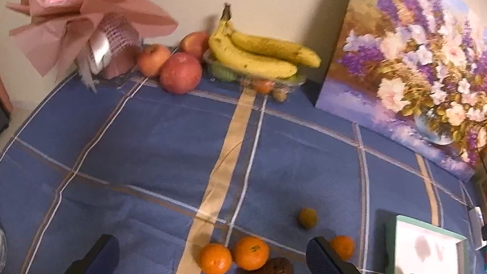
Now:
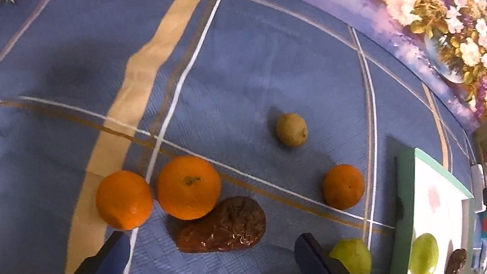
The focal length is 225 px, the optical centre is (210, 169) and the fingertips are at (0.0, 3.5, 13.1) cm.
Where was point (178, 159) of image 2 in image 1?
[246, 237]
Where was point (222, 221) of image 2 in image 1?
[270, 270]
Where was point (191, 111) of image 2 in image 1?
[248, 208]
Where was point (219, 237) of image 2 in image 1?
out of view
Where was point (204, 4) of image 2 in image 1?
[251, 125]
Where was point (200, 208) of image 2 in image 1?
[258, 263]
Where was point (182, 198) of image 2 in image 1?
[250, 258]
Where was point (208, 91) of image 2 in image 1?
[258, 195]
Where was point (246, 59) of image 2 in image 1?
[280, 169]
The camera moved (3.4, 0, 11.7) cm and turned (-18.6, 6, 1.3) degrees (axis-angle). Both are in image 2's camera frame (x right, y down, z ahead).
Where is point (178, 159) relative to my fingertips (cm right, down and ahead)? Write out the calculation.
In image 1: (246, 237)
Lens distortion: small
With the camera's turn undone = (246, 237) rotated by (18.6, -6, -1.3) degrees = (222, 161)
Parallax in x = 222 - 178 = 44 px
Pixels from centre = 222 - 210 = 12 px
Depth = (focal length × move right - pixels from centre × move ahead) / parallax = (225 × 3.4 - 12 × 11.7) / 44 = (765 - 140.4) / 44 = 624.6 / 44 = 14.2 cm
Right of the camera = (x - centre x) × depth / focal length = (178 - 210) × 14.2 / 225 = -2.0 cm
Down from the camera = (y - centre y) × depth / focal length = (159 - 169) × 14.2 / 225 = -0.6 cm
Offset = (right, down, depth) - fingertips = (-2.0, -0.6, 14.2) - (0.0, 3.5, 13.1) = (-2.0, -4.1, 1.1) cm
Is that point where the fingertips would close? no
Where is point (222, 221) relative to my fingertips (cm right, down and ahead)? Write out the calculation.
In image 1: (270, 270)
Lens distortion: too large to triangulate
Depth ≈ 12.7 cm
Right of the camera = (x - centre x) × depth / focal length = (222 - 210) × 12.7 / 225 = 0.7 cm
Down from the camera = (y - centre y) × depth / focal length = (221 - 169) × 12.7 / 225 = 2.9 cm
Offset = (right, down, depth) - fingertips = (0.7, 2.9, 12.7) - (0.0, 3.5, 13.1) = (0.7, -0.6, -0.4) cm
Is that point where the fingertips would close? yes
